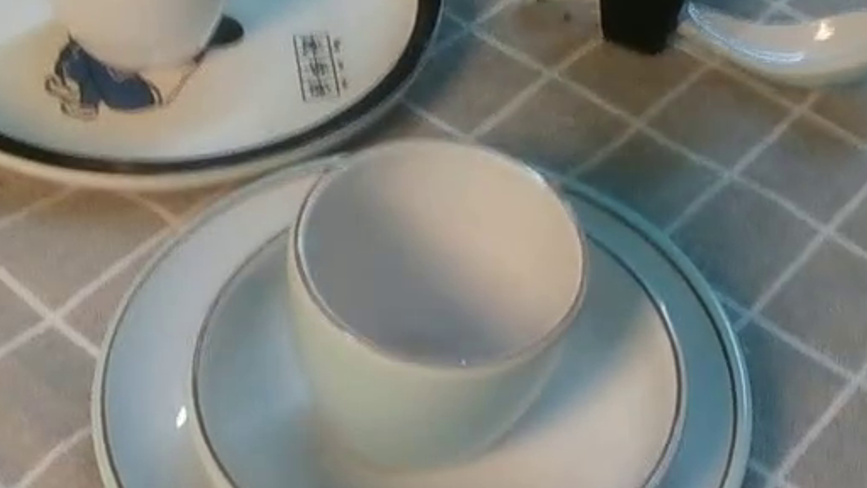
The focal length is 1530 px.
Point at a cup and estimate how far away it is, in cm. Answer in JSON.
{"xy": [439, 246], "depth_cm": 39.4}
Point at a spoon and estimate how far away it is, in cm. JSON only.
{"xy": [830, 51], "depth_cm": 56.5}
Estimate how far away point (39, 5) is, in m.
0.543
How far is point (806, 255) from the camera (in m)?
0.509
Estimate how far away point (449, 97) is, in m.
0.545
